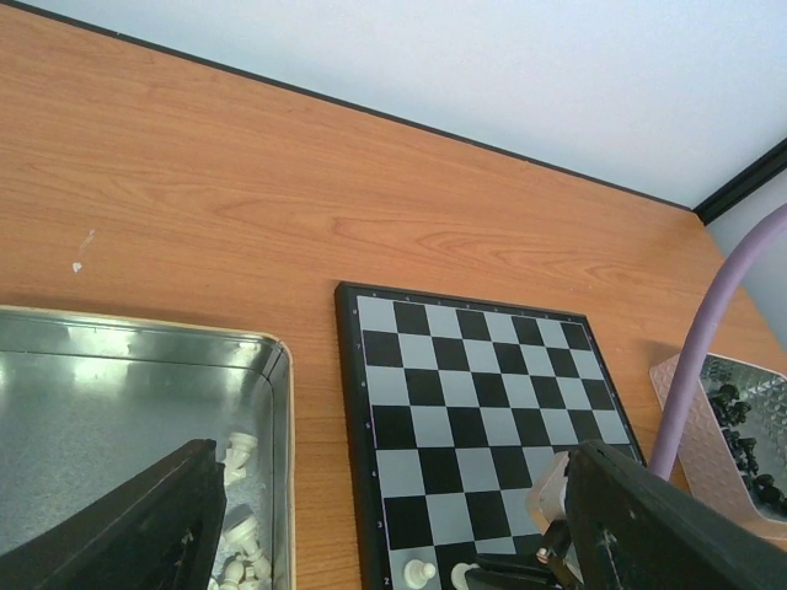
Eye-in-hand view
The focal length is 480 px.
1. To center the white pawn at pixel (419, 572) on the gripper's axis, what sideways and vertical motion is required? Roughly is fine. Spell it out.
right: one inch; down: eight inches
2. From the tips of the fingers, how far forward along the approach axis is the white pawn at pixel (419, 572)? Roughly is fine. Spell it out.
five inches
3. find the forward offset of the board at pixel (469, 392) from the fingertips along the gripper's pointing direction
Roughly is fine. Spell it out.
ten inches
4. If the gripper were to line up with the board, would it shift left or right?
right
